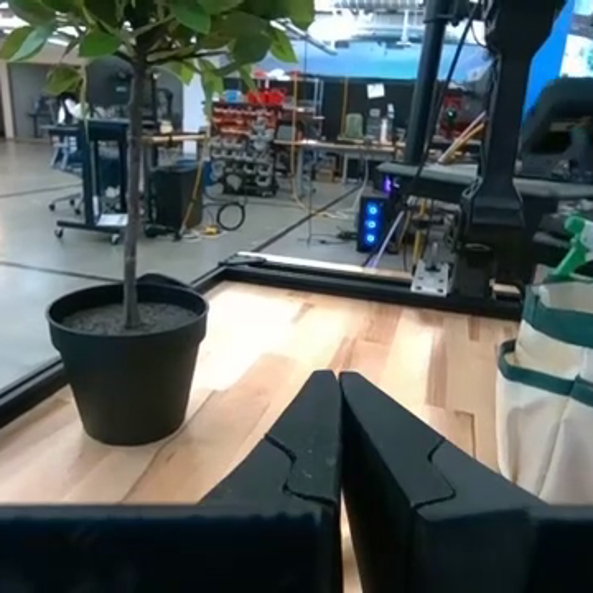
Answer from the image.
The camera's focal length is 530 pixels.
- From the jaws, how far left or right is the potted leafy plant at pixel column 104, row 320, in mm? Number only. Use signs: + is right.
= -160
- Along the approach direction, how far must the gripper still advance to reach the potted leafy plant at pixel column 104, row 320, in mm? Number only.
= 299
